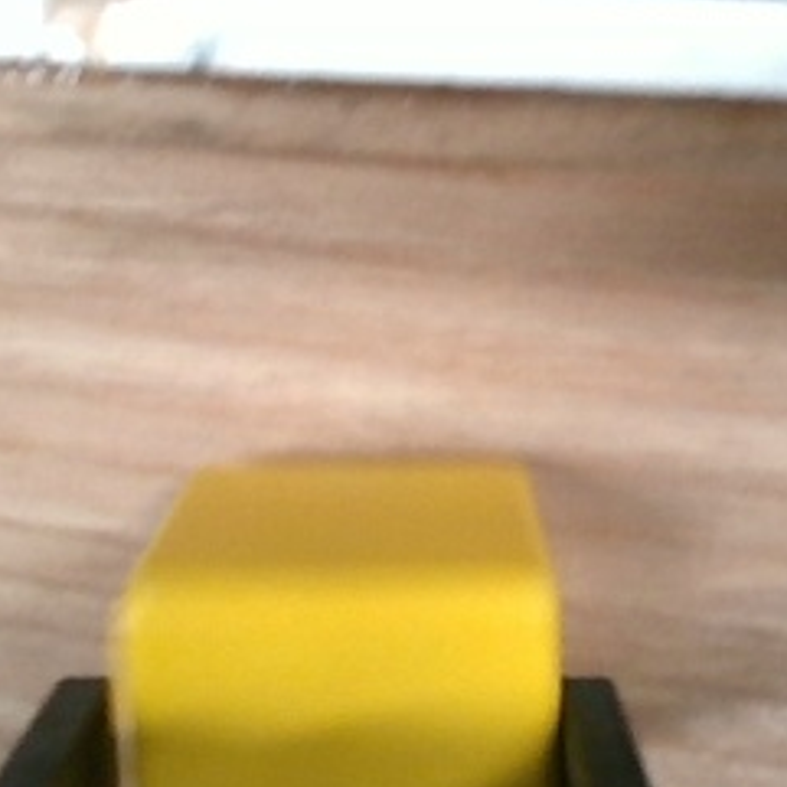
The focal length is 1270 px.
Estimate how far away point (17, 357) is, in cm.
19.3
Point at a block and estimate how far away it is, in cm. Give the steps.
Position in the image: (334, 631)
Endpoints: (122, 713), (556, 713)
Size in the image = 556 − 122 = 434 px
True size ≈ 4.9 cm
Depth = focal length × true size / size in the image = 1270 × 4.9 / 434 = 14.3 cm
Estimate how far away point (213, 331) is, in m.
0.191
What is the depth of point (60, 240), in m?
0.189
